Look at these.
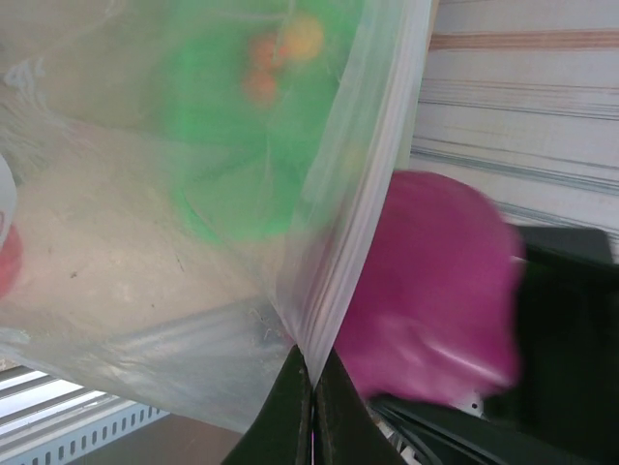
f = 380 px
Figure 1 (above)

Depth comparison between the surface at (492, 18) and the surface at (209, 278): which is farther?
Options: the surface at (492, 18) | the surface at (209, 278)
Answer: the surface at (492, 18)
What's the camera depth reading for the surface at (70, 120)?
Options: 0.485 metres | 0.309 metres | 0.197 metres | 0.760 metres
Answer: 0.309 metres
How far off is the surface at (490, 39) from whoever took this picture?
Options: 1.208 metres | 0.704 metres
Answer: 0.704 metres
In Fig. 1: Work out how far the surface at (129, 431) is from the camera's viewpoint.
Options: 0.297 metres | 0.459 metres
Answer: 0.459 metres
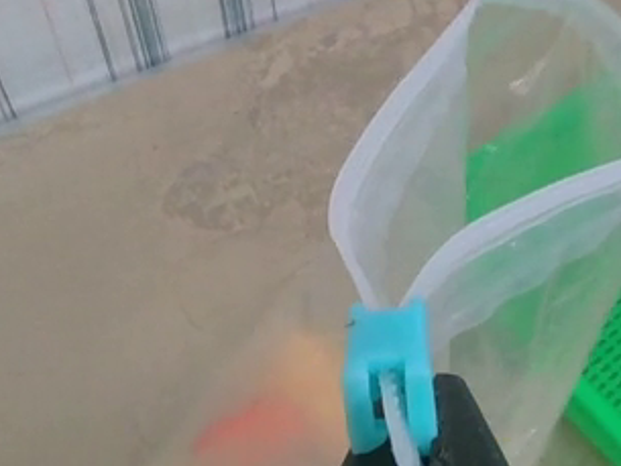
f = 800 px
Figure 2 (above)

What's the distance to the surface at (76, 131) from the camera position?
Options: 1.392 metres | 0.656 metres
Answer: 0.656 metres
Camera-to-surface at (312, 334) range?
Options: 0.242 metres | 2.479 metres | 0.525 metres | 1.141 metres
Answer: 0.525 metres
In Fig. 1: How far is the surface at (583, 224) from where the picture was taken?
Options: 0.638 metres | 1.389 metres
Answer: 0.638 metres
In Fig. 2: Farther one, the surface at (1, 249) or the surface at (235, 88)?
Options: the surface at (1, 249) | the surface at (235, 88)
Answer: the surface at (235, 88)
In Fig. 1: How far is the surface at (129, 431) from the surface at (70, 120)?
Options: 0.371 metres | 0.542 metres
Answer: 0.371 metres
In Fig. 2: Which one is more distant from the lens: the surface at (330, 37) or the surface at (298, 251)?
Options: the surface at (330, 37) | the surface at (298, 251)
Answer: the surface at (330, 37)
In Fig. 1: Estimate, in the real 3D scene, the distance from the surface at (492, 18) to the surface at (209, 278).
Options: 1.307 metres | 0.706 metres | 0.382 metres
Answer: 0.706 metres
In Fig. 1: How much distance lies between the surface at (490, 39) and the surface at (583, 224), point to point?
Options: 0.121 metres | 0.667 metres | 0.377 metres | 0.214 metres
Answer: 0.377 metres
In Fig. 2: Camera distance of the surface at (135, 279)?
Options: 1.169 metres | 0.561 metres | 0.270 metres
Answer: 0.561 metres
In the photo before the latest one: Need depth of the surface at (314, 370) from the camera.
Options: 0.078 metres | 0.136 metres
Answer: 0.078 metres
